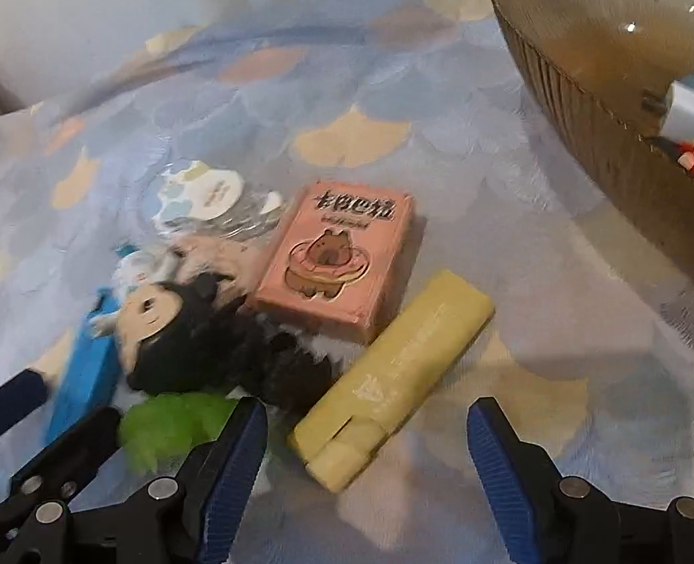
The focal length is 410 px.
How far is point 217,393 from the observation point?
12.0cm

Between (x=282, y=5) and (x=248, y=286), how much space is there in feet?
0.66

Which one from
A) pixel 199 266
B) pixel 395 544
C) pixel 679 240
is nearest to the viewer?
pixel 679 240

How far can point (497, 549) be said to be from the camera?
9.8cm

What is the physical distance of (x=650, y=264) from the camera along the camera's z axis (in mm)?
133

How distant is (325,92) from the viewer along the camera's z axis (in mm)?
216

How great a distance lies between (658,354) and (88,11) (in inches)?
19.73

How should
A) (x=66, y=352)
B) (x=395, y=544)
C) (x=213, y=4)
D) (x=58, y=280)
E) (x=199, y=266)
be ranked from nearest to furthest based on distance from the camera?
1. (x=395, y=544)
2. (x=199, y=266)
3. (x=66, y=352)
4. (x=58, y=280)
5. (x=213, y=4)

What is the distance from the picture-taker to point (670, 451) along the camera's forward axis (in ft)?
0.32

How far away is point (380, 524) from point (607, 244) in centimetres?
13.3

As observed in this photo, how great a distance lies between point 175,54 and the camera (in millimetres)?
234

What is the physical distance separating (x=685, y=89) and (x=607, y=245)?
112mm

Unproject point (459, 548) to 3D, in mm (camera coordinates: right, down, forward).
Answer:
(33, 79, 101)

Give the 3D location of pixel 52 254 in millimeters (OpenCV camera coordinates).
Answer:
(-181, -18, 206)

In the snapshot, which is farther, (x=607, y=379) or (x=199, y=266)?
(x=199, y=266)

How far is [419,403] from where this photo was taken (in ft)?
0.41

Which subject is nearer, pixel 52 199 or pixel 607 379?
pixel 607 379

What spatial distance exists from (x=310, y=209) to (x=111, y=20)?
13.74 inches

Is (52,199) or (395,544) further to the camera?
(52,199)

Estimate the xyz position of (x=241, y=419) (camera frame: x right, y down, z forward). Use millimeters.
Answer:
(-28, 36, 101)

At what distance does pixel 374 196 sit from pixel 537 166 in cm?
8.1

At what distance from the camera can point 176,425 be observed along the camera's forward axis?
0.367 feet

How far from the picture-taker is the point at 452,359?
12.6 centimetres
